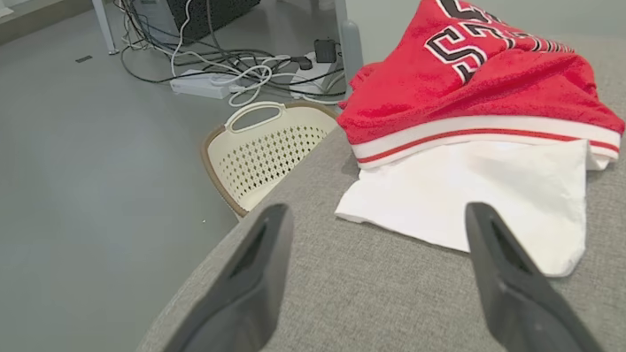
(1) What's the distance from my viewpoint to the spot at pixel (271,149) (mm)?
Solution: 839 millimetres, roughly.
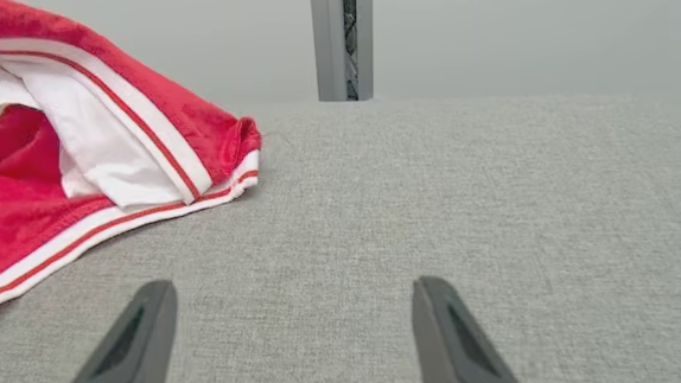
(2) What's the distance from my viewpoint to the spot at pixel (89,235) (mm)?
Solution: 260 millimetres, roughly.
